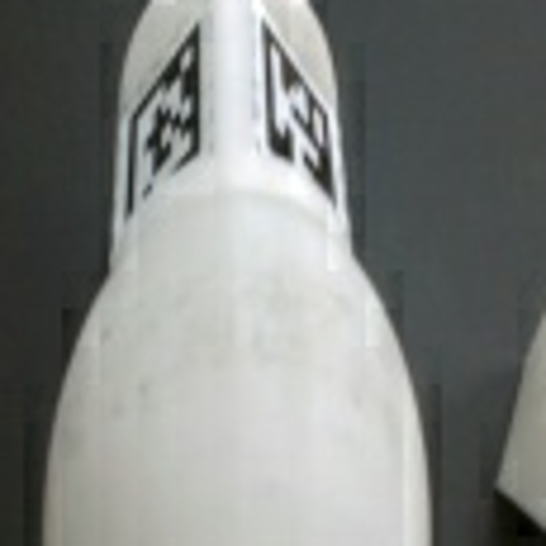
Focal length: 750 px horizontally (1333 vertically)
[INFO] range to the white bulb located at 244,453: 10 centimetres.
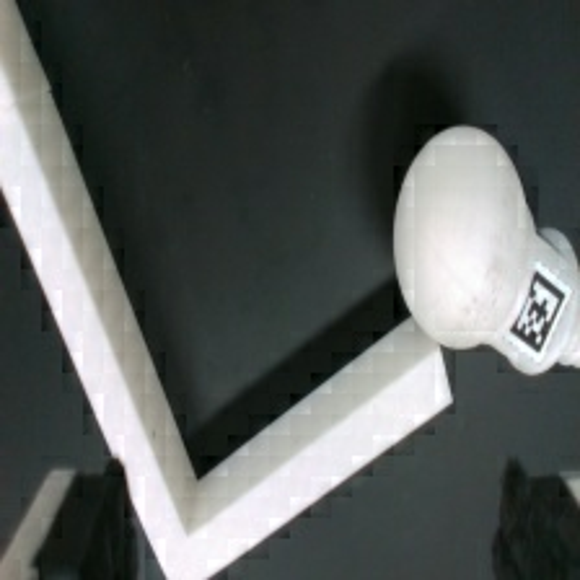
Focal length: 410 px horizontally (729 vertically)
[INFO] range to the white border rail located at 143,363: 23 centimetres.
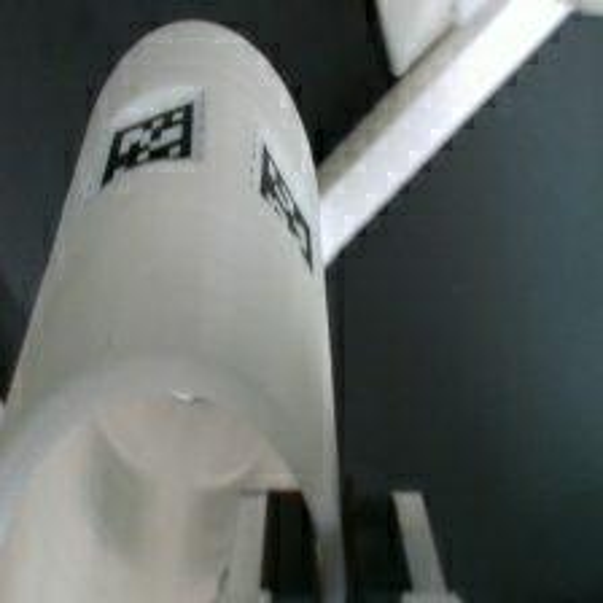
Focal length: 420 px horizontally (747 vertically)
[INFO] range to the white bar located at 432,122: 23 centimetres.
